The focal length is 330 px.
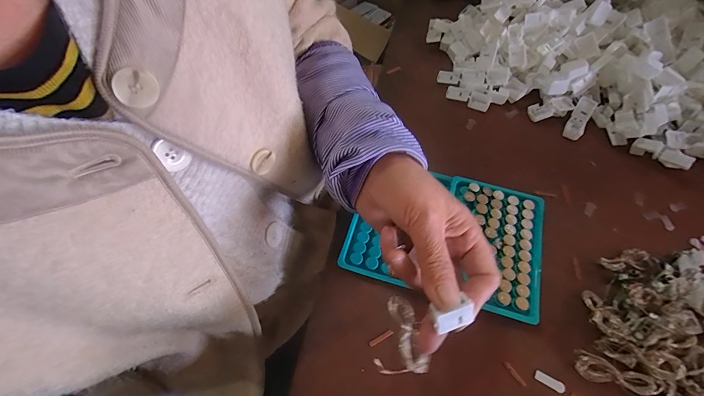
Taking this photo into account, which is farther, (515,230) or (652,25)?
(652,25)

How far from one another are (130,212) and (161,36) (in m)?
0.103

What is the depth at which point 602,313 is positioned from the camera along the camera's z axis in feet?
0.956

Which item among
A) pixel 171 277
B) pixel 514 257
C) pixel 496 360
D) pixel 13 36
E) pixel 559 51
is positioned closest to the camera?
pixel 13 36

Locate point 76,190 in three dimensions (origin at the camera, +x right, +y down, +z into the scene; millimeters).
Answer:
(-146, -4, 176)

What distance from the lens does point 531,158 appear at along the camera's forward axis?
393 mm

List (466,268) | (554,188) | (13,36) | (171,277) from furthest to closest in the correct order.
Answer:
(554,188), (466,268), (171,277), (13,36)

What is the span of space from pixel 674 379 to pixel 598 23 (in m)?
0.398

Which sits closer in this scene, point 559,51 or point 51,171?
point 51,171

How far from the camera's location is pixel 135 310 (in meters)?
0.209

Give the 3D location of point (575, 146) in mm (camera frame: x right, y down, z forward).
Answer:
(270, -62, 401)

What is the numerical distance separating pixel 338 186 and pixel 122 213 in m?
0.150

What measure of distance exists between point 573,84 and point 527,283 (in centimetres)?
26.9

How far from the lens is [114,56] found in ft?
0.584

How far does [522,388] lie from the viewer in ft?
0.908

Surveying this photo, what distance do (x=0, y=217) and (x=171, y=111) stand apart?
0.097 m

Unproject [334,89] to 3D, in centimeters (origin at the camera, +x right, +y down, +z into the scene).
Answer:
(-1.6, -10.1, 30.7)

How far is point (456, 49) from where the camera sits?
17.96 inches

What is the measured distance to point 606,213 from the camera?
355mm

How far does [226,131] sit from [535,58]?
390mm

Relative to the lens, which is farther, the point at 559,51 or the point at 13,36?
the point at 559,51

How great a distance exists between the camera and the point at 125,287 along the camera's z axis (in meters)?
0.197

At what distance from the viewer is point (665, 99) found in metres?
0.381
